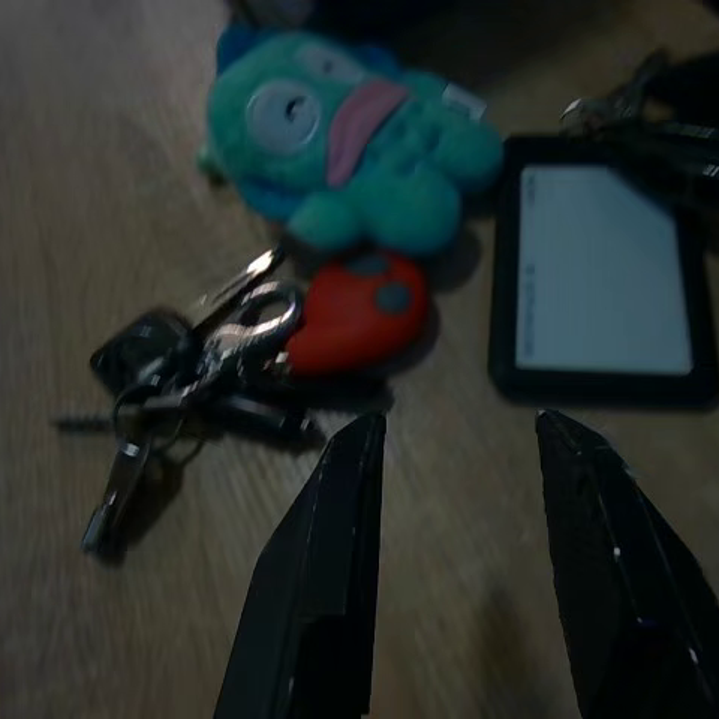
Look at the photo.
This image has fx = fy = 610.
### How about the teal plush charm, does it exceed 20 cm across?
No.

